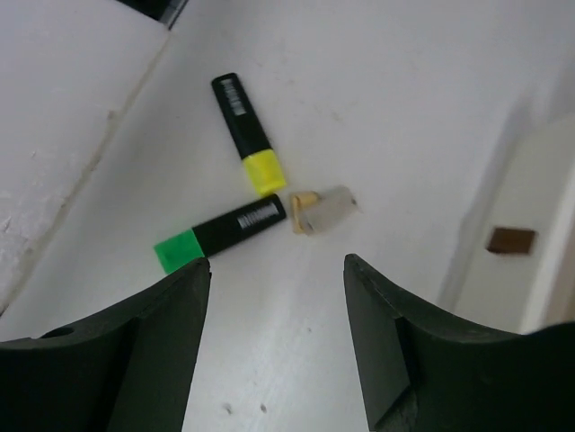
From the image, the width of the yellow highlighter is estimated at 2.5 cm.
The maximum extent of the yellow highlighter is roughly 10.5 cm.
